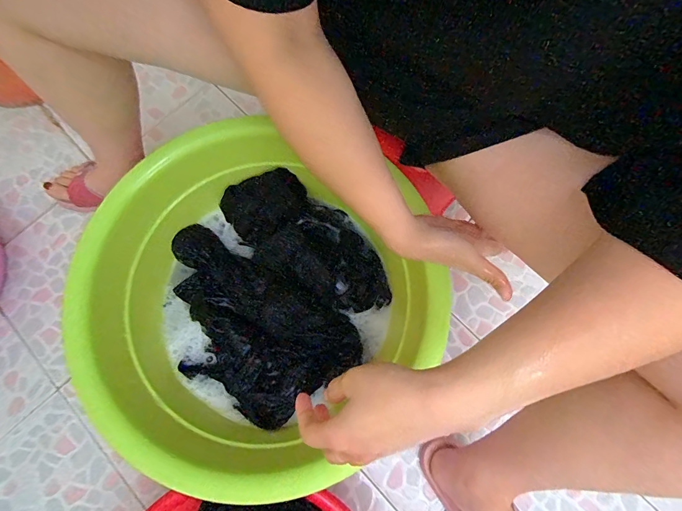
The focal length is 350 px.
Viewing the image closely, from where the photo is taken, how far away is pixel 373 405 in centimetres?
25.1

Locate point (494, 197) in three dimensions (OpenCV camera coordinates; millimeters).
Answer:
(165, -63, 382)

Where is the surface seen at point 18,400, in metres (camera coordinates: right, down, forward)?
(-0.546, 0.245, 0.599)

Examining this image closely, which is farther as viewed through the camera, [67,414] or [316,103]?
[67,414]

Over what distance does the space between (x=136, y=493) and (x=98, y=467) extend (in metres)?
0.079

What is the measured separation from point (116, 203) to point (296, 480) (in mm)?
425

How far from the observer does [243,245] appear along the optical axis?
60.4 centimetres

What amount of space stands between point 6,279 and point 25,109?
14.40 inches

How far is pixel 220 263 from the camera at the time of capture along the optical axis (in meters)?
0.591

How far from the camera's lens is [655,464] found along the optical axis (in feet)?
0.945

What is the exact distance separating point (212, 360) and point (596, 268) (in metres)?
0.520

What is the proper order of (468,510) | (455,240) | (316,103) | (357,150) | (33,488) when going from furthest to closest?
(33,488)
(468,510)
(455,240)
(357,150)
(316,103)

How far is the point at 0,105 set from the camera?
70.6 cm

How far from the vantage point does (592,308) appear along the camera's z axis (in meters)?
0.213

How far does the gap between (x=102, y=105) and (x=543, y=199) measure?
52.8 cm

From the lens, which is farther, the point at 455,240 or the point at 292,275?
the point at 292,275

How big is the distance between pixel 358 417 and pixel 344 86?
0.270 metres

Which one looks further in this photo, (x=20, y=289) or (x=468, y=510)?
(x=20, y=289)

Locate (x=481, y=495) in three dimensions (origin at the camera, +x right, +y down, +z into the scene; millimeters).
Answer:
(193, 328, 484)

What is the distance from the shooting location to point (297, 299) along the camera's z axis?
590 millimetres

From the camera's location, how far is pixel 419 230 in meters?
0.374

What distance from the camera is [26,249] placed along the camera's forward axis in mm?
661

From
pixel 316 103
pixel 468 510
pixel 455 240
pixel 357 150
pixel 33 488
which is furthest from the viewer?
pixel 33 488
